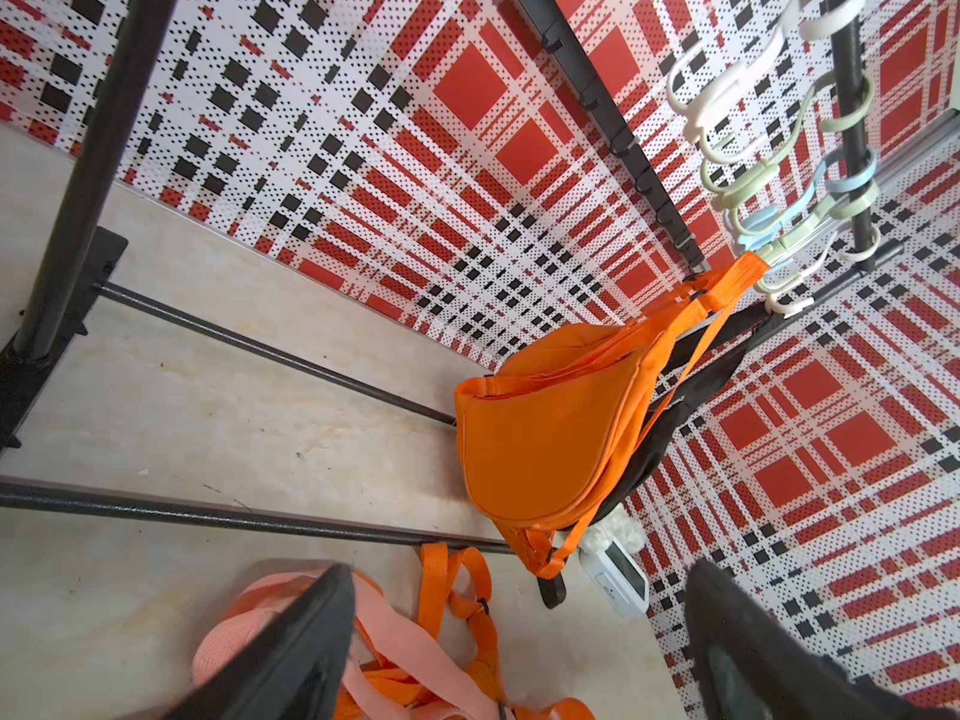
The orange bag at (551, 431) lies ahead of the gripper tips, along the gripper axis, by 0.298 m.
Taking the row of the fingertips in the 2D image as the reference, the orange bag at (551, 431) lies above it.
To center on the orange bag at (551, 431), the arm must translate right.
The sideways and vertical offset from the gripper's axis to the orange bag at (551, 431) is 0.035 m to the right and 0.181 m down.
